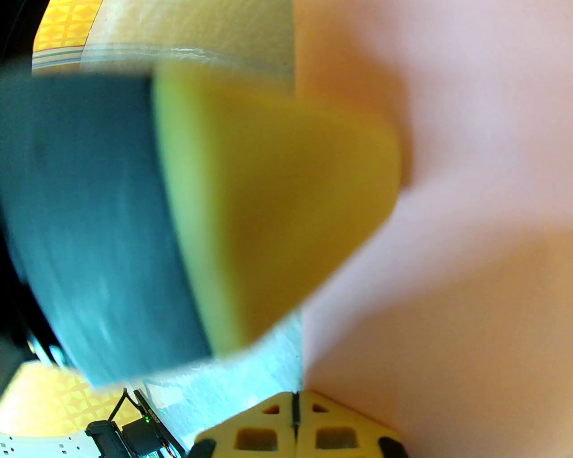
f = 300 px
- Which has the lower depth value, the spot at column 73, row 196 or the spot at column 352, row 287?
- the spot at column 73, row 196
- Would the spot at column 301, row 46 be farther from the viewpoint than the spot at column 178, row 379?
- no
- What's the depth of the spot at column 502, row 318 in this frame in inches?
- roughly 1.7 inches
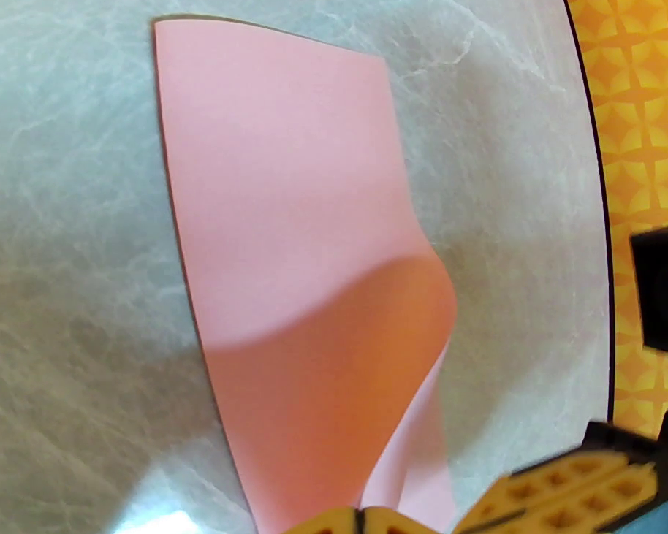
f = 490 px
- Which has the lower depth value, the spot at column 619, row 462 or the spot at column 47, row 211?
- the spot at column 47, row 211
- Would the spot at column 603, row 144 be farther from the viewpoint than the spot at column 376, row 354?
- yes
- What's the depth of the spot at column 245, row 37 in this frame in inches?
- roughly 4.9 inches
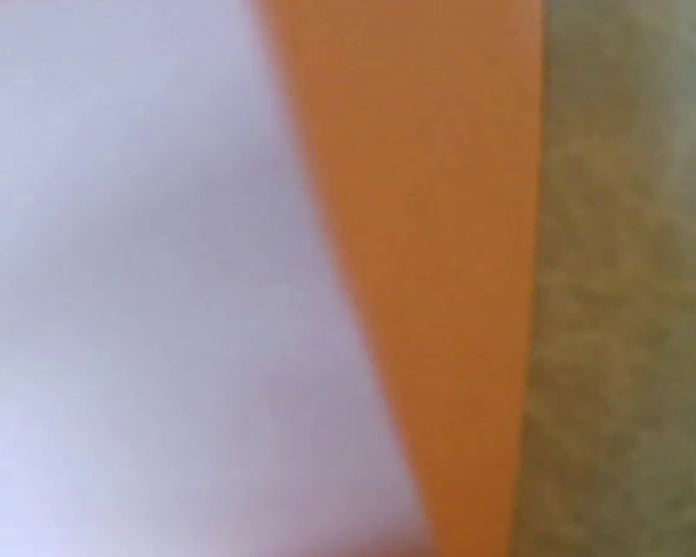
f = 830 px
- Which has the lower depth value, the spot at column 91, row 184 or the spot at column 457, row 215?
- the spot at column 457, row 215
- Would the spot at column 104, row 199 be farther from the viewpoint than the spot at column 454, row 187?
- yes
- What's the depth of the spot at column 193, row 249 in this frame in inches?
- roughly 3.3 inches
